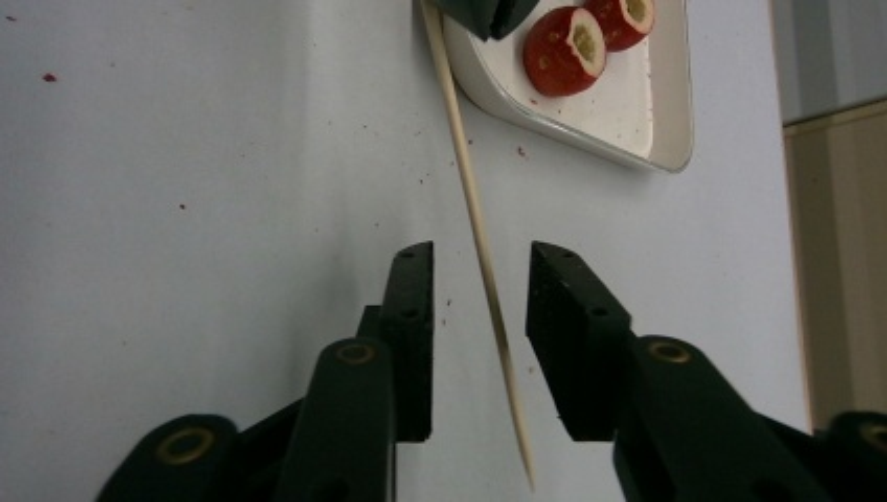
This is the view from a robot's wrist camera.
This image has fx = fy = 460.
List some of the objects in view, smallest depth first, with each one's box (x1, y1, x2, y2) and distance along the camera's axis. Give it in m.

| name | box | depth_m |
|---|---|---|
| red hawthorn fruit | [523, 6, 607, 96] | 0.158 |
| white tray | [443, 0, 692, 174] | 0.223 |

